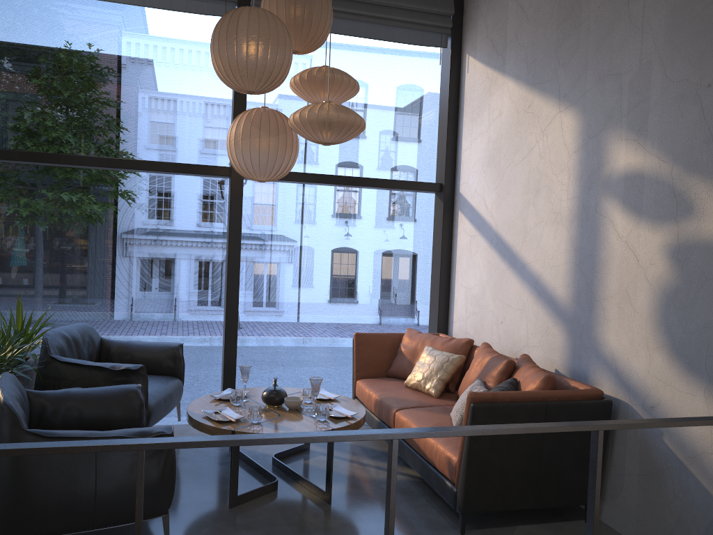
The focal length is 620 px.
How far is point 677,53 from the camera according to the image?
9.78 ft

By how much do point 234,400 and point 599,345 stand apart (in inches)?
85.8

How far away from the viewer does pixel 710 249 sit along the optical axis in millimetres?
2754

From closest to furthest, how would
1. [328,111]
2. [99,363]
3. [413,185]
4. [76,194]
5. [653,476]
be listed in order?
[653,476] < [328,111] < [99,363] < [76,194] < [413,185]

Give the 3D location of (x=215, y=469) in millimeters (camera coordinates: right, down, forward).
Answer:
(-889, 1275, 3892)

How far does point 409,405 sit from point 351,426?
0.74 m

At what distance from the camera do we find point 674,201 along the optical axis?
297 centimetres

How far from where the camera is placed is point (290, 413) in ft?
12.2

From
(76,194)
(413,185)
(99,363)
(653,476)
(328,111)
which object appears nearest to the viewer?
(653,476)

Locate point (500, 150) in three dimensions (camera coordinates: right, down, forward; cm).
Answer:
(108, -87, 461)

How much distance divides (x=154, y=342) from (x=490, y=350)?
248 cm

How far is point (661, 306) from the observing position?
9.91ft

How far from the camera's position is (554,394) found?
3.18m

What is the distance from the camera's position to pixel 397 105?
17.8 ft

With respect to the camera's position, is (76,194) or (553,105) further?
(76,194)

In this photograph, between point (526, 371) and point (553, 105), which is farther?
point (553, 105)

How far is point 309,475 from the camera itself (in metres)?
3.87

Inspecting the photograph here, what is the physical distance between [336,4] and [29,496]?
13.5ft

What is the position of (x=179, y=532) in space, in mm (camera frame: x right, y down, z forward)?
(-871, 1302, 3034)

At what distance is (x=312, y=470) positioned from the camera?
3.96m

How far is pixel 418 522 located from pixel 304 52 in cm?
291

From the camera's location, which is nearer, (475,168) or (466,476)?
(466,476)

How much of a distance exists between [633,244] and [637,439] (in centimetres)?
100
